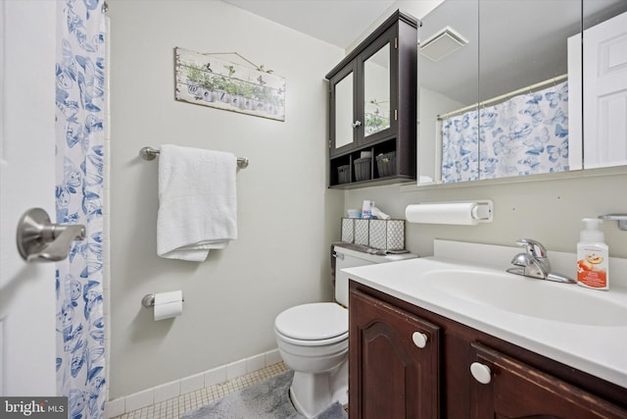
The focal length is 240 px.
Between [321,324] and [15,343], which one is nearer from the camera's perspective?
[15,343]

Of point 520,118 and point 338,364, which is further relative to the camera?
point 338,364

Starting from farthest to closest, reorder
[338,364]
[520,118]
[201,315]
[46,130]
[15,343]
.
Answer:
[201,315]
[338,364]
[520,118]
[46,130]
[15,343]

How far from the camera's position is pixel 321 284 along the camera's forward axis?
1802mm

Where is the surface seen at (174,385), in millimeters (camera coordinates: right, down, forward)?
(-754, 954, 1307)

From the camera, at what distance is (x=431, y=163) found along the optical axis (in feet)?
3.90

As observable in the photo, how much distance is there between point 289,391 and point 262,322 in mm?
411

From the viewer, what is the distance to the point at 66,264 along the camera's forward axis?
652 mm

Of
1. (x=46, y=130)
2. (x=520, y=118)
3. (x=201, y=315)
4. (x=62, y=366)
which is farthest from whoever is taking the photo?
(x=201, y=315)

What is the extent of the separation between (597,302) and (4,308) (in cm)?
120

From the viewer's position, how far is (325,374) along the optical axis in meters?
1.21

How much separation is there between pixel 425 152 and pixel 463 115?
0.22 m

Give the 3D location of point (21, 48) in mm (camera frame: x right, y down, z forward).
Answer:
(-417, -229, 343)

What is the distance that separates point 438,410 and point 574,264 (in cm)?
66

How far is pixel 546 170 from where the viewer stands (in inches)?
32.5

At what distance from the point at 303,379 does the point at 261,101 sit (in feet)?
5.27

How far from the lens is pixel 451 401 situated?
58cm

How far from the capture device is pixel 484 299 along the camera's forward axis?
2.83ft

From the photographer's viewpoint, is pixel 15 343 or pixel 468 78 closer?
pixel 15 343

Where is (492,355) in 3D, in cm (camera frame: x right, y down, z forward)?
(37, 30, 50)

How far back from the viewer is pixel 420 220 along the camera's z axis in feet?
3.76

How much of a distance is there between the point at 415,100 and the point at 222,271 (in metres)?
1.45

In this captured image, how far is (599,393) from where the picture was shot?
0.39 metres
